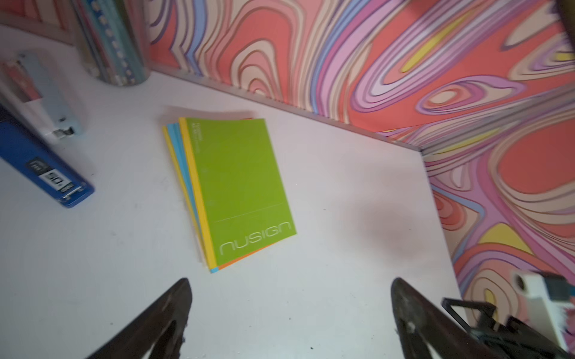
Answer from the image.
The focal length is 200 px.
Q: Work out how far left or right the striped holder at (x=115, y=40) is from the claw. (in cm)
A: Left by 22.0 cm
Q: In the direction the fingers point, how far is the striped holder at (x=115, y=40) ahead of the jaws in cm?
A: 23.8 cm
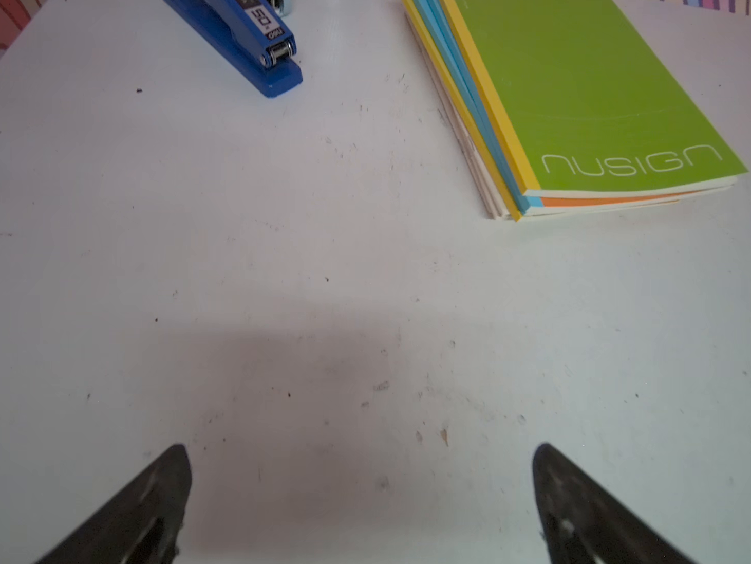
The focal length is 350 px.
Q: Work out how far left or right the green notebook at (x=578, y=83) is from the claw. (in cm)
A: Right by 14.9 cm
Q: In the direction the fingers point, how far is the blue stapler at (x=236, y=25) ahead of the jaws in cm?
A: 20.4 cm
